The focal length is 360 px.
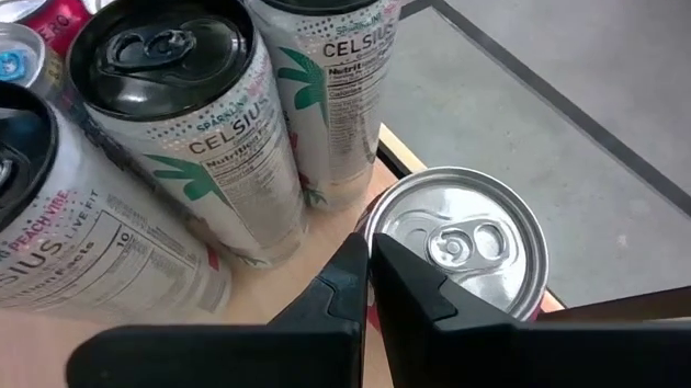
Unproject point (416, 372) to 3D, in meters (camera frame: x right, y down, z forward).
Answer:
(0.013, 0.033, 0.067)

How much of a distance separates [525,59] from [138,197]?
168.8 centimetres

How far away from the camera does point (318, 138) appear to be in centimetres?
16.5

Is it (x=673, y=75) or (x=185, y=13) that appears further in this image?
(x=673, y=75)

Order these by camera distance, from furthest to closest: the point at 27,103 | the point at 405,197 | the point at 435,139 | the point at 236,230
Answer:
the point at 435,139, the point at 236,230, the point at 405,197, the point at 27,103

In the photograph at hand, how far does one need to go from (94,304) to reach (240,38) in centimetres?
10.2

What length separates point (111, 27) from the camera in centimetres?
10.7

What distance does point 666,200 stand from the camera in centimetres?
120.9

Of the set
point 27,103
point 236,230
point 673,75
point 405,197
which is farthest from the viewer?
point 673,75

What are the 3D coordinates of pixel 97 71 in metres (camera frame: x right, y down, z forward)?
(-0.071, -0.035, 0.100)

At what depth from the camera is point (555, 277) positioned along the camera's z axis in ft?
3.602

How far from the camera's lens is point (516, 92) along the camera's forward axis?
55.36 inches

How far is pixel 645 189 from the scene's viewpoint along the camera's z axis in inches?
48.23

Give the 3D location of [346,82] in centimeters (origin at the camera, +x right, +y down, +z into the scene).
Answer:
(0.0, -4.2, 13.3)

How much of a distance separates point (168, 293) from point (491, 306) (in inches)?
5.44

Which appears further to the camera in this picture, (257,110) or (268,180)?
(268,180)

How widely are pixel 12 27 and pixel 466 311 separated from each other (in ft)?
0.606

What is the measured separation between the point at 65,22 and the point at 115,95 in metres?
0.113

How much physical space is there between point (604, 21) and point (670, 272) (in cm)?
113.1

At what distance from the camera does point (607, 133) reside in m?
1.323

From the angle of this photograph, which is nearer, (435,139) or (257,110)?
(257,110)

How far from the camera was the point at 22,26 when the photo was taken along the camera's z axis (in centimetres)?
13.3

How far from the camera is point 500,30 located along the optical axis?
1560 mm
